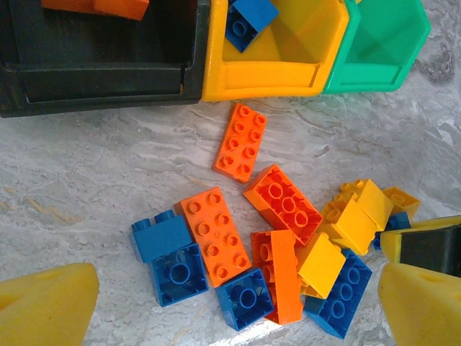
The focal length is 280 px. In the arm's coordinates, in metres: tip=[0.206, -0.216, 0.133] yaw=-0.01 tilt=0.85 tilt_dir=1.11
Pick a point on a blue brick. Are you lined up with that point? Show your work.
Blue brick: pixel (248, 16)
Spot straight below the gripper: (168, 269)
Error right in the image ≈ 0.049 m
Error up in the image ≈ 0.202 m
Image right, in the arm's axes = (cos(yaw), sin(yaw)) = (cos(-0.01), sin(-0.01)) = (1.000, -0.010)
Image up, in the arm's axes = (-sin(yaw), cos(yaw)) = (0.010, 1.000)
Move = error right · image right + error up · image up = 0.049 · (1.000, -0.010) + 0.202 · (0.010, 1.000) = (0.051, 0.202) m
Target = tip + move = (0.206, -0.216) + (0.051, 0.202) = (0.257, -0.014) m
Length of the move = √(0.051² + 0.202²) = 0.208 m
Lined up (within 0.02 m)? 0.208 ≥ 0.02, so no
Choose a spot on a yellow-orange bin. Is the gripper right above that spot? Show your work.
Yellow-orange bin: pixel (292, 54)
Spot straight below the gripper: (168, 269)
Error right in the image ≈ 0.105 m
Error up in the image ≈ 0.196 m
Image right, in the arm's axes = (cos(yaw), sin(yaw)) = (cos(-0.01), sin(-0.01)) = (1.000, -0.010)
Image up, in the arm's axes = (-sin(yaw), cos(yaw)) = (0.010, 1.000)
Move = error right · image right + error up · image up = 0.105 · (1.000, -0.010) + 0.196 · (0.010, 1.000) = (0.107, 0.195) m
Target = tip + move = (0.206, -0.216) + (0.107, 0.195) = (0.313, -0.021) m
Length of the move = √(0.107² + 0.195²) = 0.222 m
Lined up (within 0.02 m)? 0.222 ≥ 0.02, so no
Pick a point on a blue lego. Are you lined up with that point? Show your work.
Blue lego: pixel (333, 313)
Spot straight below the gripper: (168, 269)
Error right in the image ≈ 0.137 m
Error up in the image ≈ -0.035 m
Image right, in the arm's axes = (cos(yaw), sin(yaw)) = (cos(-0.01), sin(-0.01)) = (1.000, -0.010)
Image up, in the arm's axes = (-sin(yaw), cos(yaw)) = (0.010, 1.000)
Move = error right · image right + error up · image up = 0.137 · (1.000, -0.010) + (-0.035) · (0.010, 1.000) = (0.137, -0.036) m
Target = tip + move = (0.206, -0.216) + (0.137, -0.036) = (0.343, -0.252) m
Length of the move = √(0.137² + (-0.036)²) = 0.142 m
Lined up (within 0.02 m)? 0.142 ≥ 0.02, so no
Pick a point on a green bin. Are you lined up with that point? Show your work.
Green bin: pixel (386, 34)
Spot straight below the gripper: (168, 269)
Error right in the image ≈ 0.217 m
Error up in the image ≈ 0.245 m
Image right, in the arm's axes = (cos(yaw), sin(yaw)) = (cos(-0.01), sin(-0.01)) = (1.000, -0.010)
Image up, in the arm's axes = (-sin(yaw), cos(yaw)) = (0.010, 1.000)
Move = error right · image right + error up · image up = 0.217 · (1.000, -0.010) + 0.245 · (0.010, 1.000) = (0.219, 0.243) m
Target = tip + move = (0.206, -0.216) + (0.219, 0.243) = (0.425, 0.027) m
Length of the move = √(0.219² + 0.243²) = 0.327 m
Lined up (within 0.02 m)? 0.327 ≥ 0.02, so no
